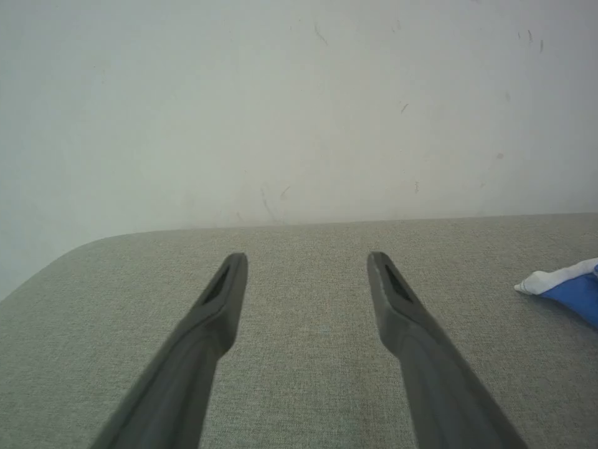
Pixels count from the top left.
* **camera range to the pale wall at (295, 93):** 17.3 inches
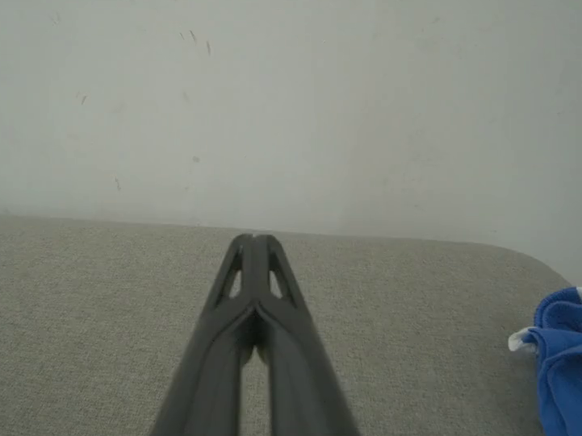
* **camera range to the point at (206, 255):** 16.2 inches
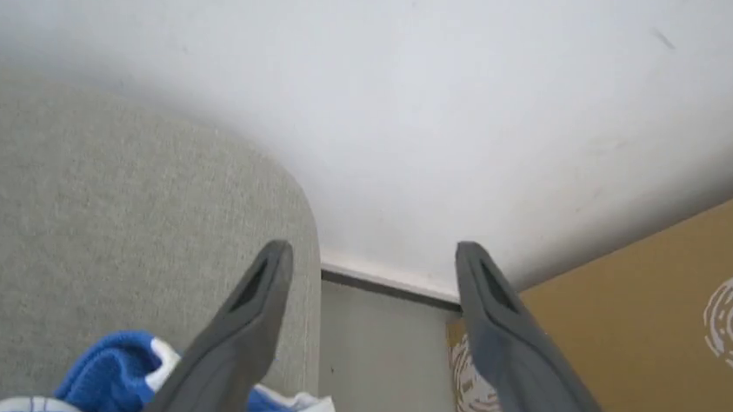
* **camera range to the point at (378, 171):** 20.6 inches
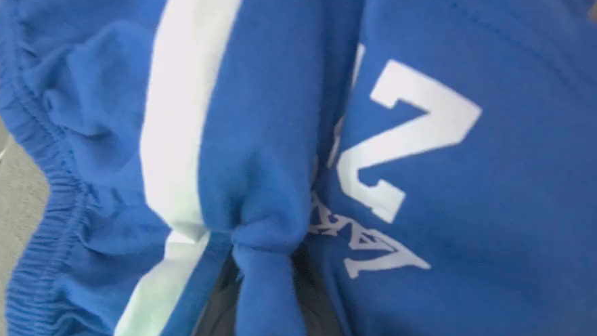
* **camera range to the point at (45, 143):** 5.4 inches
